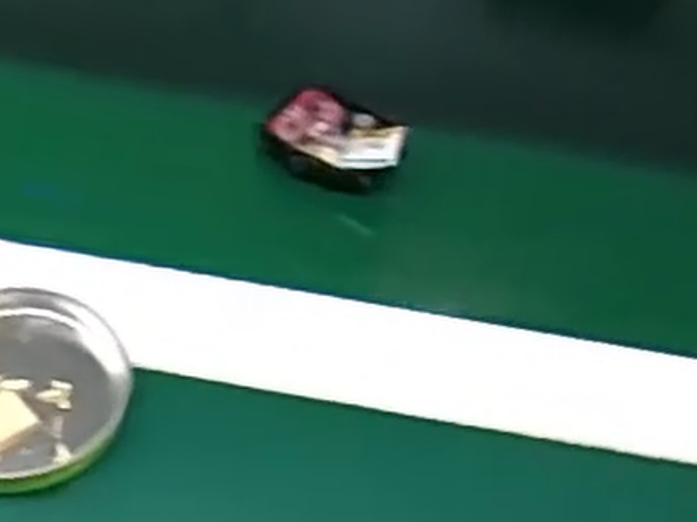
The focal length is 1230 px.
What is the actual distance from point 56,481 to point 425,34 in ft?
3.16

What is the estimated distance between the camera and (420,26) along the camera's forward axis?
4.069 feet

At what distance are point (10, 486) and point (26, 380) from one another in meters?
0.03

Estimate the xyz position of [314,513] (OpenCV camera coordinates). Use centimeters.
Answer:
(-0.9, 7.0, 33.9)

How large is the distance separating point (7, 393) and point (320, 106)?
16.6 centimetres

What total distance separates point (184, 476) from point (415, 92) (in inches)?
38.32

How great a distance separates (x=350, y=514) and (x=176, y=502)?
4.8 centimetres

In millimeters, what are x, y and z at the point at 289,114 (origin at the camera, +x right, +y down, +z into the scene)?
(-21, -53, 445)

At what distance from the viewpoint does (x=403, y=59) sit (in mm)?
1276

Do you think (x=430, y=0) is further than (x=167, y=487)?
Yes

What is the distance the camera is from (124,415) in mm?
345

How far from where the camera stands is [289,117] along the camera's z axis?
0.44m

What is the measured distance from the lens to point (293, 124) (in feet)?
1.45

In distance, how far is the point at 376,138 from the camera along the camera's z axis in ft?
1.42

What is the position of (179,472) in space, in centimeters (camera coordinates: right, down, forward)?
(-4.7, 5.9, 34.1)

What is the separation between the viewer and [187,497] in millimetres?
336

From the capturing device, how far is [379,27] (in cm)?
127.6

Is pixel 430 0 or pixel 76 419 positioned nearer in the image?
pixel 76 419

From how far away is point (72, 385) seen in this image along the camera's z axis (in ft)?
1.15

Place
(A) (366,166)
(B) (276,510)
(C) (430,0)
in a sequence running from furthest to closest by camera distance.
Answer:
1. (C) (430,0)
2. (A) (366,166)
3. (B) (276,510)

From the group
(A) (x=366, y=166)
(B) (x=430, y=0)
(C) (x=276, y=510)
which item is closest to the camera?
(C) (x=276, y=510)
